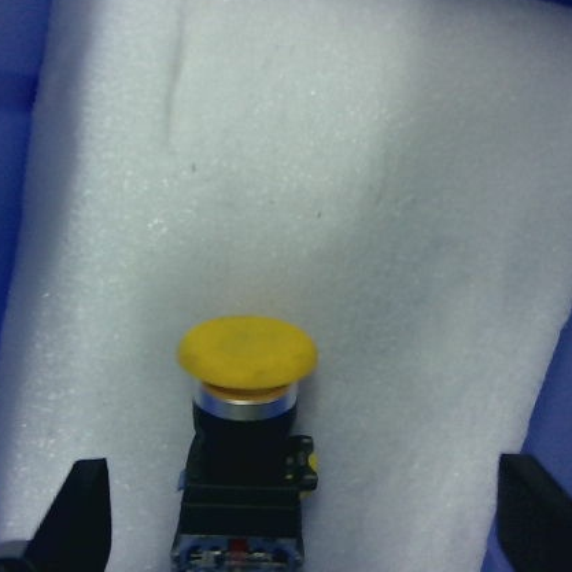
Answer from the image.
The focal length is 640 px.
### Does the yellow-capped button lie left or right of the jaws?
Left.

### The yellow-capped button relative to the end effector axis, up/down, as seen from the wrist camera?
0.03 m up.

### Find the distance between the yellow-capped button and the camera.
0.17 m.

